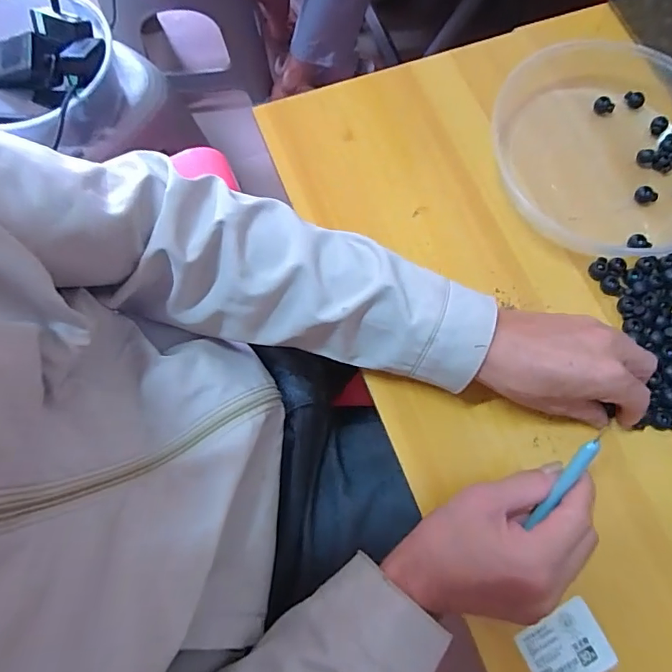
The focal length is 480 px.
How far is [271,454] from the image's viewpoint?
376 mm

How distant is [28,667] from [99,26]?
0.794 metres

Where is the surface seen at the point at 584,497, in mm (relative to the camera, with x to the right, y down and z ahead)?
(153, 99, 282)

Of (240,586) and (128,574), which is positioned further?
(240,586)

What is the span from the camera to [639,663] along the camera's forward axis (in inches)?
13.00

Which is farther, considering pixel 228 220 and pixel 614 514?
pixel 614 514

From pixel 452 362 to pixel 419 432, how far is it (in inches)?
3.29

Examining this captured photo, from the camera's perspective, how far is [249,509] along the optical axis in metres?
0.353

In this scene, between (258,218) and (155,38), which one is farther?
(155,38)

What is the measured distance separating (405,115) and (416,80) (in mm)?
51

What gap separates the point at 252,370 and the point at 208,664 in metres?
0.201

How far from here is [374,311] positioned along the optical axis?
32.7 cm

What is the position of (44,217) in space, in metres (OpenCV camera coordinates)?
(-0.146, -0.060, 0.254)

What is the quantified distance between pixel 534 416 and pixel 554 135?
0.290 meters

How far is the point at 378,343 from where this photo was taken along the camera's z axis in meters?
0.344

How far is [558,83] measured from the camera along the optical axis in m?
0.487

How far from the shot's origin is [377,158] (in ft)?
1.494

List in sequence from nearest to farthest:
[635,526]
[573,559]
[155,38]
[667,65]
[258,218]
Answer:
[573,559], [258,218], [635,526], [667,65], [155,38]

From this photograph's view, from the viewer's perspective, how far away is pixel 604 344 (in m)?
0.312

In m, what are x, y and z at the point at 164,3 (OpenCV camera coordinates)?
(-0.303, -0.595, 0.878)

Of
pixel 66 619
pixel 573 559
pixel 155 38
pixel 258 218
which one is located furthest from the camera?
pixel 155 38

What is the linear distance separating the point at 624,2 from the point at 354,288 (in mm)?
488

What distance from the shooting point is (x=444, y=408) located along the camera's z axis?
38.8 cm
